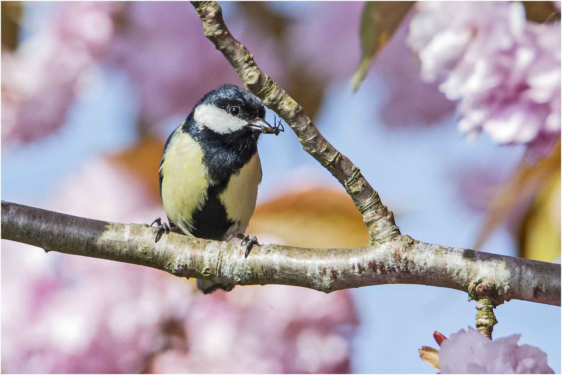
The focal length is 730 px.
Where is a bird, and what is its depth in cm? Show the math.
Pixel: (214, 169)
Edge pixels: (198, 288), (231, 85)
Span in the image = sqrt((231 - 198)**2 + (288 - 85)**2) = 206 px
Physical span ~ 10.5 cm
Depth = focal length * physical span / span in the image = 730 * 10.5 / 206 = 37.2 cm
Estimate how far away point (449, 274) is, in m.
0.275
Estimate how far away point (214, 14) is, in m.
0.245
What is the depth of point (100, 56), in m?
0.398
